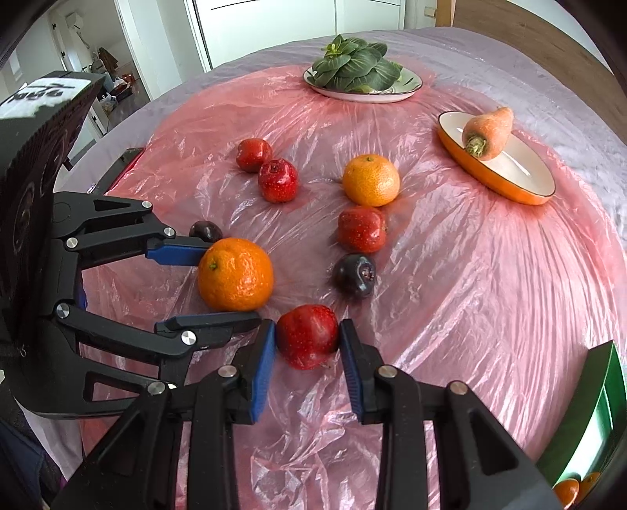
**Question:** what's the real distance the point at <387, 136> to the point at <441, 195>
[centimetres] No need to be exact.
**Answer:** 9 cm

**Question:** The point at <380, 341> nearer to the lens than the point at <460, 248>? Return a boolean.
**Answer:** true

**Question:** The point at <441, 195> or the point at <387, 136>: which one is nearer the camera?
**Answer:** the point at <441, 195>

